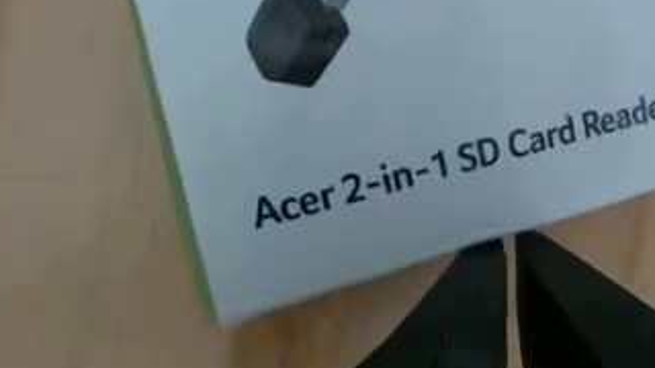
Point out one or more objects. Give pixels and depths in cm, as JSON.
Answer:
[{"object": "printed product name", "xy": [482, 154], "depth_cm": 9.7}]

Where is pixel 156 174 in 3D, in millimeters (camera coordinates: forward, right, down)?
(109, -26, -2)

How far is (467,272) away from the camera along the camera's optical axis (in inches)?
3.43

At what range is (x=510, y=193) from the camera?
98mm

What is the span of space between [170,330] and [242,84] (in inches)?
1.63

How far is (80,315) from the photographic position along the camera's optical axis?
0.359 feet

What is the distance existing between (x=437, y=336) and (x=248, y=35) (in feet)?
0.17

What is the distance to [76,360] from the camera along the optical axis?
11.0 centimetres

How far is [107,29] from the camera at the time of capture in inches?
4.18

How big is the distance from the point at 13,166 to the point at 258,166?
3.7 cm

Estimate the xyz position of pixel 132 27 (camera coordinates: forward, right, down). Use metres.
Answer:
(0.107, -0.029, -0.024)

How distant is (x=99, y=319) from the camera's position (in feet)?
0.36

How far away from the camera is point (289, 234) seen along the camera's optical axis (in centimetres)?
9.8

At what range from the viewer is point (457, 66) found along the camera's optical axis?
0.316 feet
